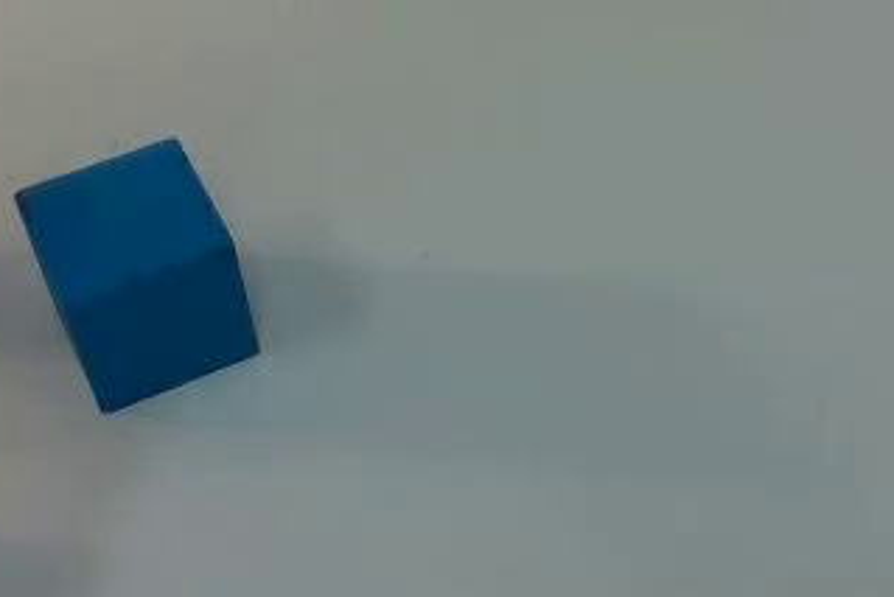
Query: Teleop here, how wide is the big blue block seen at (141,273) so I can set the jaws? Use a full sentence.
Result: A gripper closing on the big blue block seen at (141,273) needs an opening of about 2.0 inches.
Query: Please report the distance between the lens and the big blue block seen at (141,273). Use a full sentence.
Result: The big blue block seen at (141,273) has a depth from the camera of 18.2 inches.
